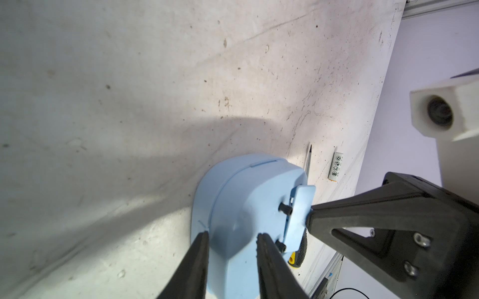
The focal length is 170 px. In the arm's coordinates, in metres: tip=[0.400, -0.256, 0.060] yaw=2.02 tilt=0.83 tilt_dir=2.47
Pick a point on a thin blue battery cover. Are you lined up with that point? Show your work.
Thin blue battery cover: pixel (299, 212)
Going straight down, the gripper lands at: (235, 242)
Gap right in the image ≈ 0.059 m
Gap up in the image ≈ -0.002 m
Image right, in the arm's axes = (cos(yaw), sin(yaw)) = (cos(2.02), sin(2.02)) = (-0.434, 0.901)
Image up, in the arm's axes = (-sin(yaw), cos(yaw)) = (-0.901, -0.434)
Move = gap right × image right + gap up × image up = 0.059 × (-0.434, 0.901) + (-0.002) × (-0.901, -0.434) = (-0.024, 0.054) m
Goal = tip + move = (0.400, -0.256) + (-0.024, 0.054) = (0.376, -0.202) m
Length of the move = √((-0.024)² + 0.054²) = 0.059 m
Lined up (within 0.02 m)? 0.059 ≥ 0.02, so no
